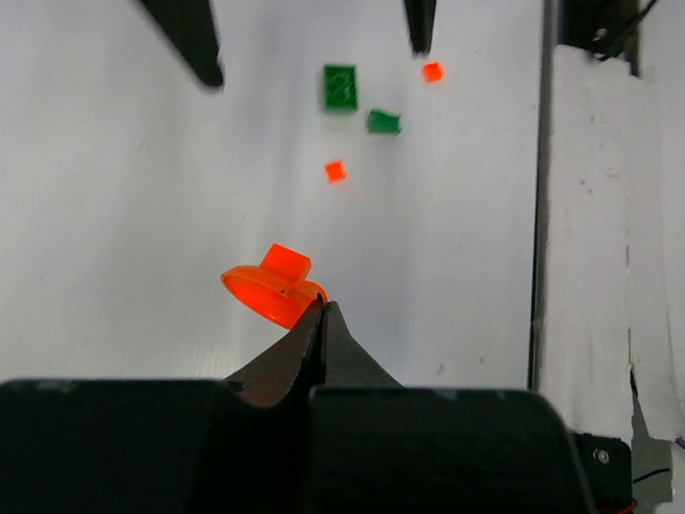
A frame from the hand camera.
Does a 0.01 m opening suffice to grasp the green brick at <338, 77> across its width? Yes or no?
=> No.
